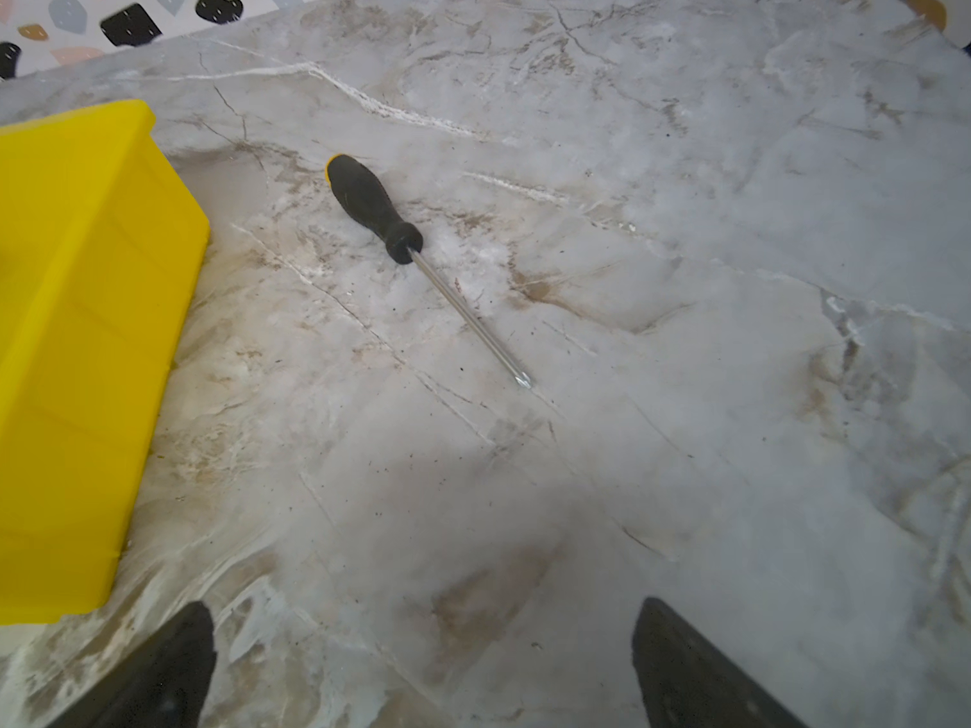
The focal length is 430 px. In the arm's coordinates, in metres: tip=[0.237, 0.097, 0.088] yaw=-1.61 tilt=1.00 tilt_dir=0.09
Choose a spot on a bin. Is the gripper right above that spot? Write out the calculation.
Bin: at (105, 394)
Going straight down, the gripper lands at: (462, 627)
Gap right in the image ~ -0.152 m
Gap up in the image ~ 0.086 m
Image right, in the arm's axes = (cos(yaw), sin(yaw)) = (cos(-1.61), sin(-1.61)) = (-0.039, -0.999)
Image up, in the arm's axes = (-sin(yaw), cos(yaw)) = (0.999, -0.039)
Move = gap right * image right + gap up * image up = -0.152 * (-0.039, -0.999) + 0.086 * (0.999, -0.039) = (0.092, 0.148) m
Target = tip + move = (0.237, 0.097) + (0.092, 0.148) = (0.329, 0.245) m
Length of the move = sqrt(0.092**2 + 0.148**2) = 0.174 m
Lined up (within 0.02 m)? 0.174 >= 0.02, so no
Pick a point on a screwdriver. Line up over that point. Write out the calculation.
Screwdriver: at (405, 245)
Going straight down, the gripper lands at: (462, 627)
Gap right in the image ~ -0.022 m
Gap up in the image ~ 0.171 m
Image right, in the arm's axes = (cos(yaw), sin(yaw)) = (cos(-1.61), sin(-1.61)) = (-0.039, -0.999)
Image up, in the arm's axes = (-sin(yaw), cos(yaw)) = (0.999, -0.039)
Move = gap right * image right + gap up * image up = -0.022 * (-0.039, -0.999) + 0.171 * (0.999, -0.039) = (0.172, 0.015) m
Target = tip + move = (0.237, 0.097) + (0.172, 0.015) = (0.409, 0.112) m
Length of the move = sqrt(0.172**2 + 0.015**2) = 0.173 m
Already lined up (within 0.02 m)? 0.173 >= 0.02, so no
